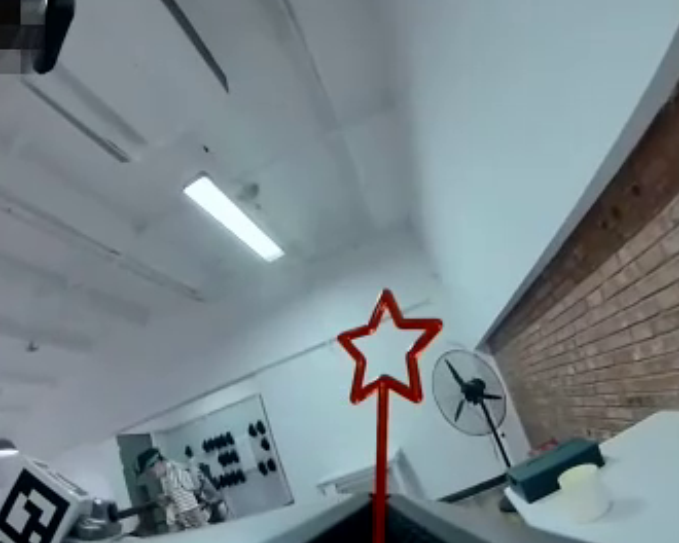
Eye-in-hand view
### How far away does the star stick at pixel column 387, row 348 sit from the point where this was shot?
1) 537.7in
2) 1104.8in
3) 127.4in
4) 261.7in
3)

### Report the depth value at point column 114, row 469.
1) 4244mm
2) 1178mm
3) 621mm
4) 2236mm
1)

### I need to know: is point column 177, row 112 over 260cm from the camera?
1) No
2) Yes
1)

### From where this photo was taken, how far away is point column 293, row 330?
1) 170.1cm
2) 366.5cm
2)

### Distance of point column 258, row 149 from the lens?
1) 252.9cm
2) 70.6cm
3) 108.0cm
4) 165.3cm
1)

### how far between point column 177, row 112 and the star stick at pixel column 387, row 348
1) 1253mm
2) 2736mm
2)

